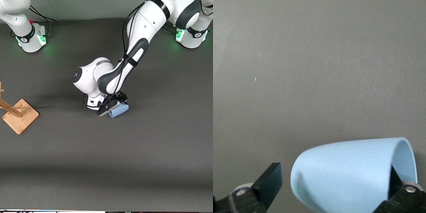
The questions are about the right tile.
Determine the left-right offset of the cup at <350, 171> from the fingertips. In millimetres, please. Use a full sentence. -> Measured left/right from the fingertips, the cup at <350, 171> sits 16 mm right.
